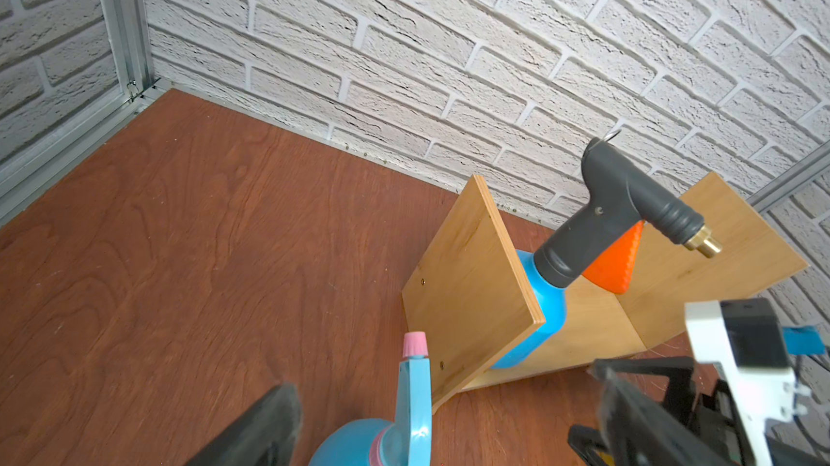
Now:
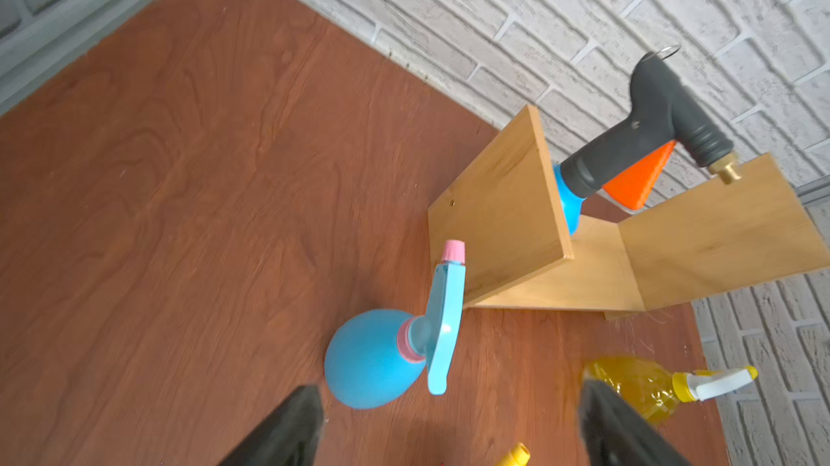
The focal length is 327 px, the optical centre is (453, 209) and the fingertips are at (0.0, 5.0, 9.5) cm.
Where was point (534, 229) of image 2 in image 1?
[501, 297]
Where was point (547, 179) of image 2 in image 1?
[504, 245]
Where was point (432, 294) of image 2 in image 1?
[399, 399]
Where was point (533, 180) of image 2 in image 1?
[491, 247]
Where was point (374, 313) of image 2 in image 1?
[348, 429]
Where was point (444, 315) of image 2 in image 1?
[412, 422]
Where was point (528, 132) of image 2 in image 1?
[478, 201]
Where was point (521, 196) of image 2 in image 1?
[483, 265]
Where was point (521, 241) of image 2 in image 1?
[492, 311]
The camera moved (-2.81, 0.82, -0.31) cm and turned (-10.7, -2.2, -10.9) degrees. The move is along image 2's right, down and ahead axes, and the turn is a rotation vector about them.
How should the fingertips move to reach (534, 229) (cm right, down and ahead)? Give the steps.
Same point in image 1: (501, 297)
Lens distortion: small
Corrected for the turn = (501, 297) rotated by (10.7, 2.2, 10.9) degrees = (501, 243)
Disparity in x = 501 - 534 = -33 px
Pixels from centre = 501 - 453 = 48 px
Depth = (focal length · move right - pixels from centre · move ahead) / disparity = (327 · (-2.81) - 48 · (-0.31)) / (-33) = (-918.87 - (-14.88)) / (-33) = -903.99 / (-33) = 27.4 cm
Right of the camera = (x - centre x) · depth / focal length = (534 - 453) · 27.4 / 327 = 6.8 cm
Down from the camera = (y - centre y) · depth / focal length = (229 - 209) · 27.4 / 327 = 1.7 cm
From the fingertips = (right, down, depth) - fingertips = (6.8, 1.7, 27.4) - (0.0, 5.0, 9.5) = (6.8, -3.3, 17.9) cm
Would the fingertips close on that exact spot? no
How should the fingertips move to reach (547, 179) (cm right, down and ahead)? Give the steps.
Same point in image 1: (504, 245)
Lens distortion: small
Corrected for the turn = (504, 245) rotated by (10.7, 2.2, 10.9) degrees = (515, 194)
Disparity in x = 515 - 547 = -32 px
Pixels from centre = 515 - 453 = 62 px
Depth = (focal length · move right - pixels from centre · move ahead) / disparity = (327 · (-2.81) - 62 · (-0.31)) / (-32) = (-918.87 - (-19.22)) / (-32) = -899.65 / (-32) = 28.1 cm
Right of the camera ≈ 8.1 cm
Down from the camera ≈ -2.4 cm
From the fingertips = (right, down, depth) - fingertips = (8.1, -2.4, 28.1) - (0.0, 5.0, 9.5) = (8.1, -7.4, 18.6) cm
Would the fingertips close on that exact spot? no
